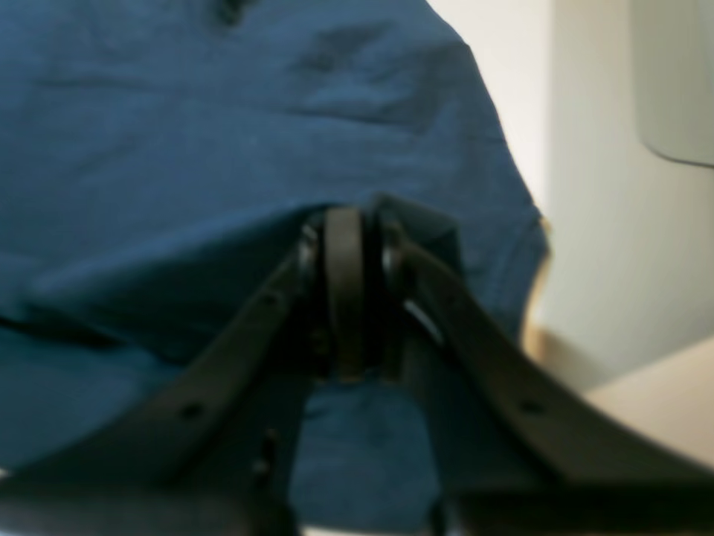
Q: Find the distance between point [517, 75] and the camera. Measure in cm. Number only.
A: 29.4
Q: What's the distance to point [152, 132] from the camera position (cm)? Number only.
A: 26.2
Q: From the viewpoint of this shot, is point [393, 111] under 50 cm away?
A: Yes
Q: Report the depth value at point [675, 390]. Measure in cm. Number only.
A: 24.3
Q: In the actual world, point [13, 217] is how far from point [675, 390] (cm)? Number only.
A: 41.0
